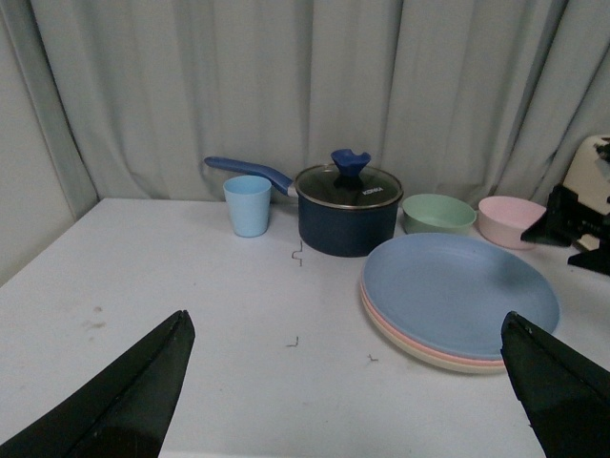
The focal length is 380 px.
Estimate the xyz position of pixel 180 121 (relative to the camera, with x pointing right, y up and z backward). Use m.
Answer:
(-0.205, 0.186, -0.626)

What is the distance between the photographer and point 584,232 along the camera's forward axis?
1.276ft

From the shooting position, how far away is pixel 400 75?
1.879 feet

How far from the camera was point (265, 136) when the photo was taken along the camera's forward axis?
0.64 meters

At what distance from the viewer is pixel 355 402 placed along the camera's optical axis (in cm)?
36.8

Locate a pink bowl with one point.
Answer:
[511,218]

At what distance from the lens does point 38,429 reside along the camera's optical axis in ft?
0.20

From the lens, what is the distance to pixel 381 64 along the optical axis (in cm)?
57.0

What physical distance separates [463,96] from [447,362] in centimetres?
42.7

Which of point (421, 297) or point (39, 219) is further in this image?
point (39, 219)

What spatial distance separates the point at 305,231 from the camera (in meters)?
0.60

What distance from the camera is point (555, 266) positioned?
0.57 m

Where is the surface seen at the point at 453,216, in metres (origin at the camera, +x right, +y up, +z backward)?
(0.258, 0.032, -0.659)

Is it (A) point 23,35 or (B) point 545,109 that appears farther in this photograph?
(B) point 545,109

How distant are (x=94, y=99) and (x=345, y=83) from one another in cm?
40.1

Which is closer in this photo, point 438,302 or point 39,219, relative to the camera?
point 438,302

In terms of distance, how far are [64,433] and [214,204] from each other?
2.269 ft

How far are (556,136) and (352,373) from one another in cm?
53.3
